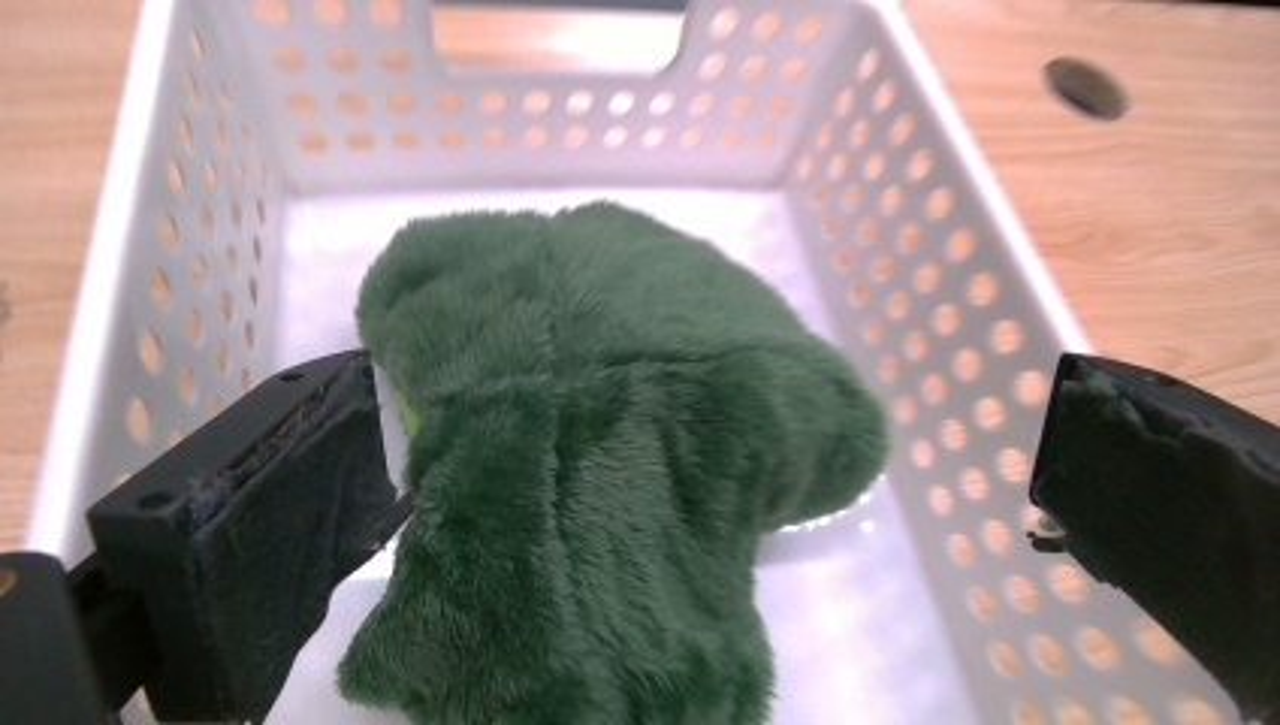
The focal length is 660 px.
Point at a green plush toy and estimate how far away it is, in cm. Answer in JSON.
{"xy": [605, 454], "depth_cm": 13.6}
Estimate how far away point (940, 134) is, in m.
0.189
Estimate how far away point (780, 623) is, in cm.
19.3
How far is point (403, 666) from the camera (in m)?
0.134
